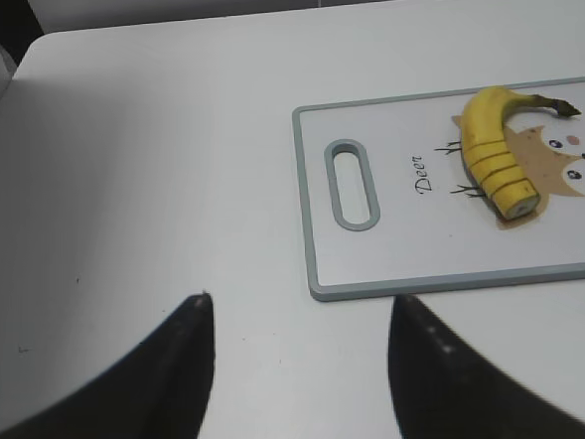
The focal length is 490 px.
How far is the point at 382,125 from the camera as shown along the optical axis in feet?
1.589

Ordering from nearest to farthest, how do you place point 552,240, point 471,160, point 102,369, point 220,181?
point 102,369 < point 552,240 < point 471,160 < point 220,181

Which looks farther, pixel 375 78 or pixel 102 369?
pixel 375 78

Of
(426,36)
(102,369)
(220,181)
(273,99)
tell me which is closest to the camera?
(102,369)

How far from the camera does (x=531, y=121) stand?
18.55 inches

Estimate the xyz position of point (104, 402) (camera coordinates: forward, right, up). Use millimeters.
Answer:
(74, -28, -27)

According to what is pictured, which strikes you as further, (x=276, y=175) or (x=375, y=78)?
(x=375, y=78)

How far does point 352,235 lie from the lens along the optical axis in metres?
0.406

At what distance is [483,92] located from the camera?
46.3 cm

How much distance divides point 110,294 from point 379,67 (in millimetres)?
373

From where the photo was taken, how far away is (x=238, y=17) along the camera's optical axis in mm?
640

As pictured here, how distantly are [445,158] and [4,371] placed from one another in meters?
0.398

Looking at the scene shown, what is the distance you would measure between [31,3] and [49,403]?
0.545 m

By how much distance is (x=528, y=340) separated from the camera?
13.75 inches

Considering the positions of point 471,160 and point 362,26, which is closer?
point 471,160

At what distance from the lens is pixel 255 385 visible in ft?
1.122

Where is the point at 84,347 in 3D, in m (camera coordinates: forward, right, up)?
(0.368, -0.154, -0.094)

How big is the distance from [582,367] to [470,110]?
0.234 metres

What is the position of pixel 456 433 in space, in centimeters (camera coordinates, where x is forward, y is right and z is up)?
(7.7, 2.5, -3.3)

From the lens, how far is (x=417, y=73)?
0.538 meters

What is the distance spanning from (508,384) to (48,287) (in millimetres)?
398

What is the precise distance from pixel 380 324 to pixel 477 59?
346mm

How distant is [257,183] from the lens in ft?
1.498
